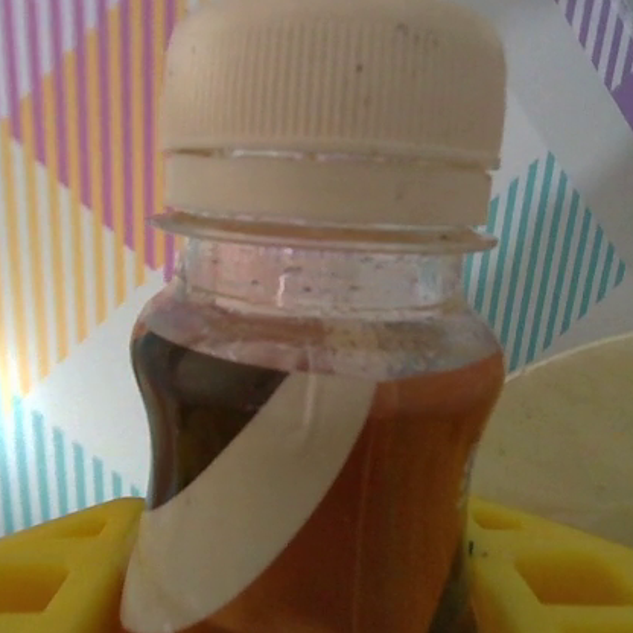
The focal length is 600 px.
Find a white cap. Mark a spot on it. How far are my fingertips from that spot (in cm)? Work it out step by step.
Where the fingertips would meet: at (287, 525), depth ≈ 9.3 cm
White cap: at (370, 89), depth ≈ 5.7 cm
Ahead = object depth − fingertip depth = 5.7 − 9.3 = -3.6 cm
Right of the fingertips ≈ 0.7 cm
Down from the fingertips ≈ -5.5 cm
Distance = √(ahead² + right² + down²) = √((-3.6)² + 0.7² + (-5.5)²) = 6.6 cm
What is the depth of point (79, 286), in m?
0.27
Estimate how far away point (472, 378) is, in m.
0.06
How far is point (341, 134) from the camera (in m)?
0.06
